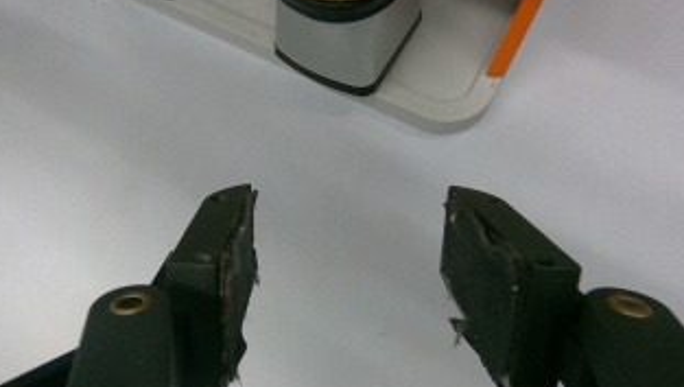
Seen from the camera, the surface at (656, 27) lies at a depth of 0.224 m.
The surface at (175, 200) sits 0.208 m from the camera.
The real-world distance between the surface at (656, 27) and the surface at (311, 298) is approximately 0.197 m.
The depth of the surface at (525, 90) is 0.217 m.
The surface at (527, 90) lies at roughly 0.217 m from the camera.
